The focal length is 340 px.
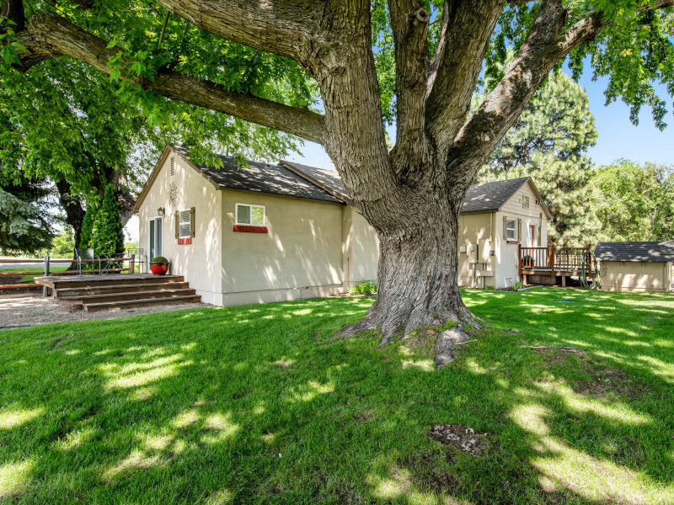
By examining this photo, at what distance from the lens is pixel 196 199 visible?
1032cm

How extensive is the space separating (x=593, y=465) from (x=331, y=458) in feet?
5.45

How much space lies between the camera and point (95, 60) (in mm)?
4043

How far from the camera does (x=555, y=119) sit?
25.0m

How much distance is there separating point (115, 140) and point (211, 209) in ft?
9.78

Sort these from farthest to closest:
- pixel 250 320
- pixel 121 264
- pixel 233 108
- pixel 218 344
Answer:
pixel 121 264, pixel 250 320, pixel 218 344, pixel 233 108

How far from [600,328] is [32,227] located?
2040cm

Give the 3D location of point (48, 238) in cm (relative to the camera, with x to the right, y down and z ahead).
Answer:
(-1385, -67, 1644)

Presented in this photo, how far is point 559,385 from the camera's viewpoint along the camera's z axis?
10.3ft

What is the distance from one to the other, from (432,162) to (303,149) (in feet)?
40.4

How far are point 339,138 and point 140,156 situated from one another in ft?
56.3

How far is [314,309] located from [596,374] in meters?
5.67

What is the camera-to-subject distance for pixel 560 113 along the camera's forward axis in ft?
81.5

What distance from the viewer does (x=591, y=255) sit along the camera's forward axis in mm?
13602

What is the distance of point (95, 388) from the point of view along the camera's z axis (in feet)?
11.3

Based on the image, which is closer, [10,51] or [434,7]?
[10,51]

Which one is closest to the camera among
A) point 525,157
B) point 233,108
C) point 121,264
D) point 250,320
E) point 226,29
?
point 226,29

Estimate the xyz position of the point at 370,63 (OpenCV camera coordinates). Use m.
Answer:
(0.34, -1.92, 3.47)

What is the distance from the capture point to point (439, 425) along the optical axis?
2664mm

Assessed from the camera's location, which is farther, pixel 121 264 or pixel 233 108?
pixel 121 264

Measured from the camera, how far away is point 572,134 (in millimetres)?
24328

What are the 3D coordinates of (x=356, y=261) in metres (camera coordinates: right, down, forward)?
(0.71, 0.32, 12.20)

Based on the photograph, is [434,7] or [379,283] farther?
[434,7]
